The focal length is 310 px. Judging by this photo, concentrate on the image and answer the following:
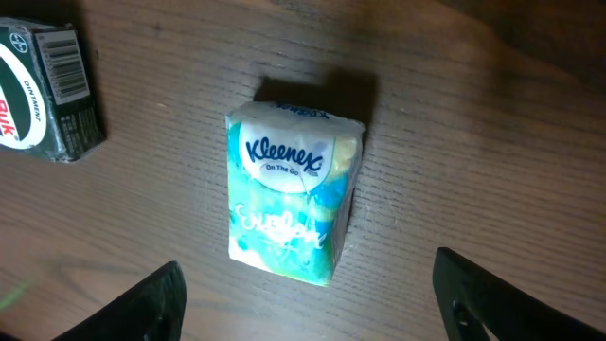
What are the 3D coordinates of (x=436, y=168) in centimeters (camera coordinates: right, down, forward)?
(5.9, 0.0, 13.1)

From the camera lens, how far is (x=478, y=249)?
14.4 centimetres

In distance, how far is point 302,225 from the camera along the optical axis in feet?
0.399

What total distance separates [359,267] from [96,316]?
0.130 metres

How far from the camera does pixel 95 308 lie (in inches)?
10.07

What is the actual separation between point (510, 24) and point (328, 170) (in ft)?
0.260

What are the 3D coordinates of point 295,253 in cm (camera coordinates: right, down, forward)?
(-0.2, 3.5, 12.9)

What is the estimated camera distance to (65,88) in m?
0.140

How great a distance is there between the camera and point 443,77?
0.115 meters

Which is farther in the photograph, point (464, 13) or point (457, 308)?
point (464, 13)

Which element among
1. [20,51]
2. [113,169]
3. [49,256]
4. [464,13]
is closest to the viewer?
[464,13]

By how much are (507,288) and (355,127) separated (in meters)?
0.072

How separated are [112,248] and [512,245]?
24.1 centimetres

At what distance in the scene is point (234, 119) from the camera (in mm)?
117

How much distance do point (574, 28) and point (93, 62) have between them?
0.196 metres

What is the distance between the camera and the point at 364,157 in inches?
5.40

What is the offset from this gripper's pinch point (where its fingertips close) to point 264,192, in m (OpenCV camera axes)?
(-0.014, -0.026, 0.026)

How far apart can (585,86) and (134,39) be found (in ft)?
0.588

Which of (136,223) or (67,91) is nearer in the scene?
(67,91)

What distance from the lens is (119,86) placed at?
0.496 feet

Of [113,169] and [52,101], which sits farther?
[113,169]

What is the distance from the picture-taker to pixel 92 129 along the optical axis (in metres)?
0.159

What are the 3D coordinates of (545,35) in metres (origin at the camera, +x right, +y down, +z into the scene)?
(0.082, -0.045, 0.102)

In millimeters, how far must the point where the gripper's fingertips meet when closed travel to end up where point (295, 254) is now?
35

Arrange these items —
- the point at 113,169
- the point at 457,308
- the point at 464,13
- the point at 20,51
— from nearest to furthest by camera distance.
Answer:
the point at 457,308 < the point at 464,13 < the point at 20,51 < the point at 113,169

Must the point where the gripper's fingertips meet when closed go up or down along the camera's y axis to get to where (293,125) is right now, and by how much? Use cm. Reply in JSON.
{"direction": "up", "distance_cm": 5.1}

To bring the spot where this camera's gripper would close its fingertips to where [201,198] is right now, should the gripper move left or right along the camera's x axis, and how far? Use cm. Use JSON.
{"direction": "left", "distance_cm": 5.5}
